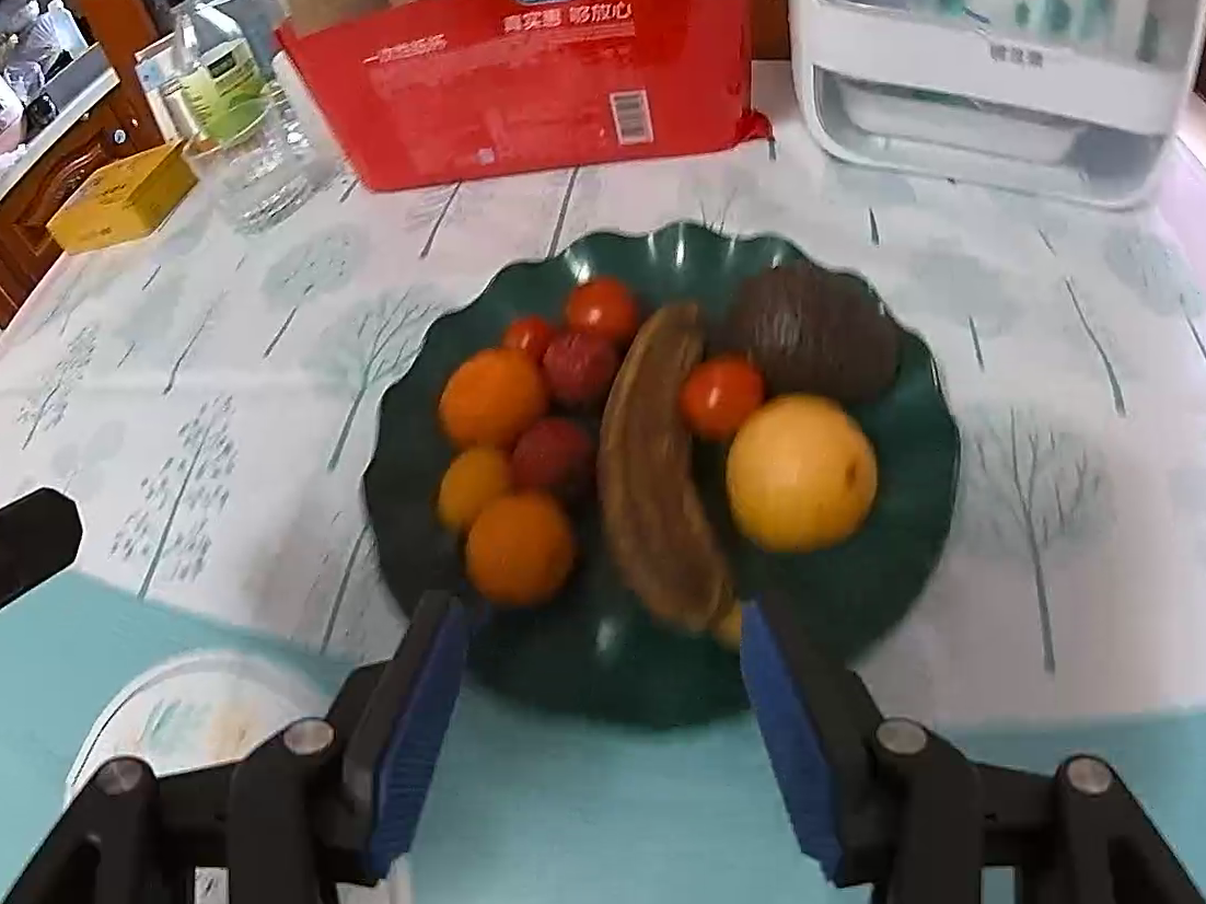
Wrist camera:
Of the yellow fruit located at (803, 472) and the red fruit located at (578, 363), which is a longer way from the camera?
the red fruit
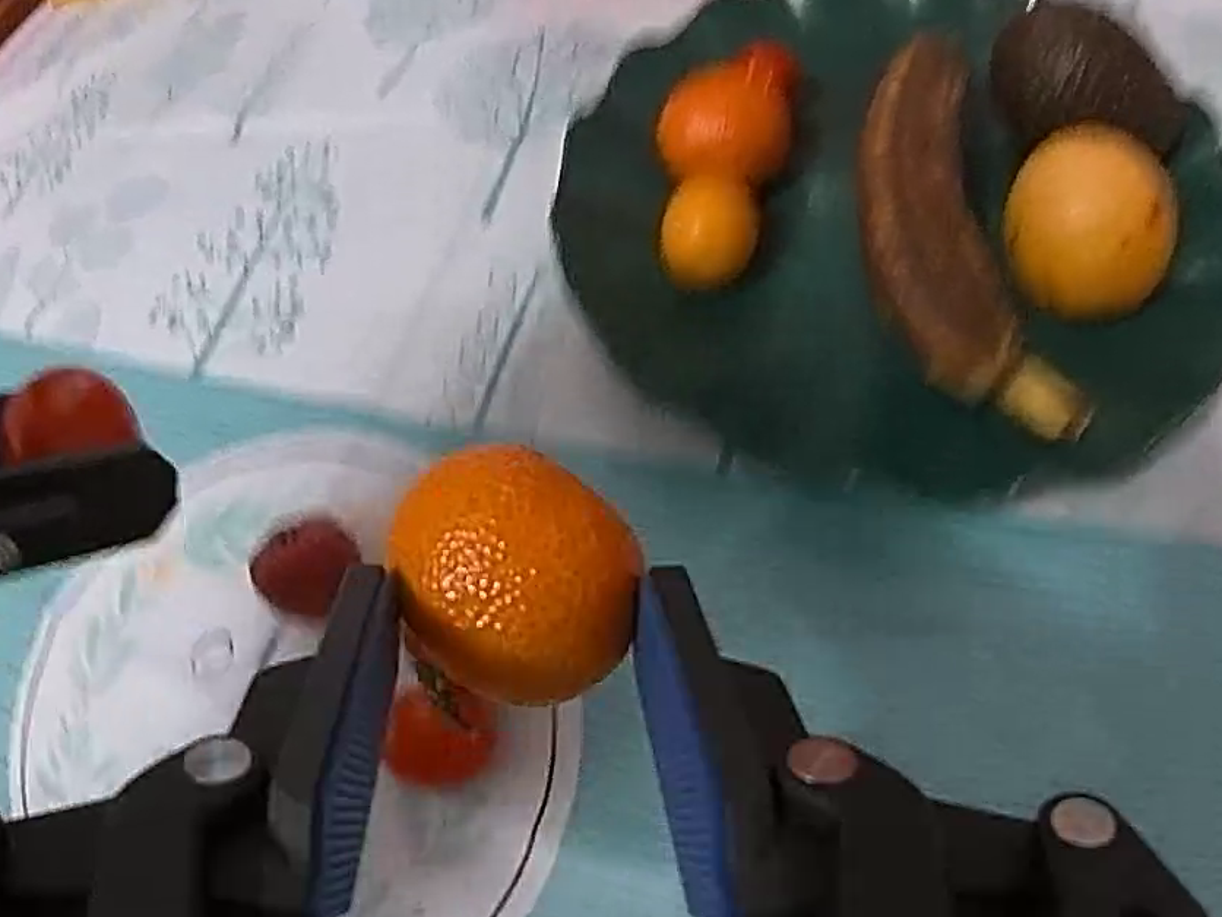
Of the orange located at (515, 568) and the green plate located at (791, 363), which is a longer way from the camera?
the green plate
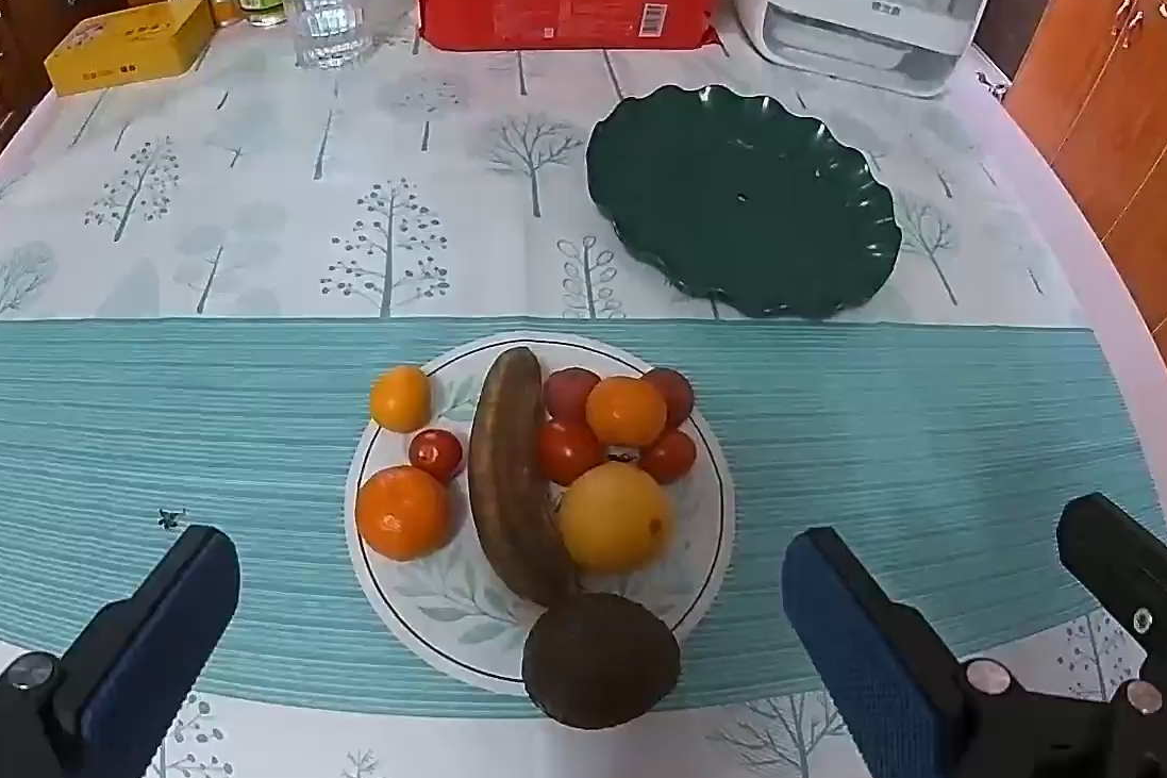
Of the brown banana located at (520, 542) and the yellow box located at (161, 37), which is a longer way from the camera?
the yellow box
